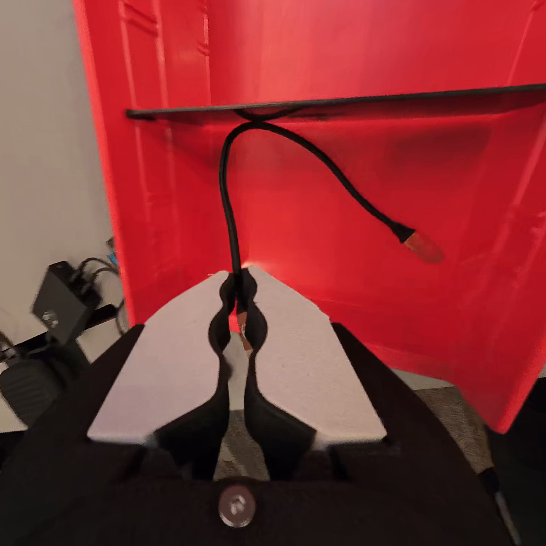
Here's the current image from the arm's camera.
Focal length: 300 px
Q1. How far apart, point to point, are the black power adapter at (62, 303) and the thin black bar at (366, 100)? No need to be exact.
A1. roughly 39 cm

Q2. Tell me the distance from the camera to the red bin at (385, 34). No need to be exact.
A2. roughly 19 cm

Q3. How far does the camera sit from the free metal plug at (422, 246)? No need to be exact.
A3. roughly 22 cm

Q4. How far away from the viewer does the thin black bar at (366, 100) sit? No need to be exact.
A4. roughly 14 cm

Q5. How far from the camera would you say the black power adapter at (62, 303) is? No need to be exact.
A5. roughly 35 cm

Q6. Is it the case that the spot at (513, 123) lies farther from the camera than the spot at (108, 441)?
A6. yes

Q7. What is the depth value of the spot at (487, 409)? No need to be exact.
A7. roughly 15 cm

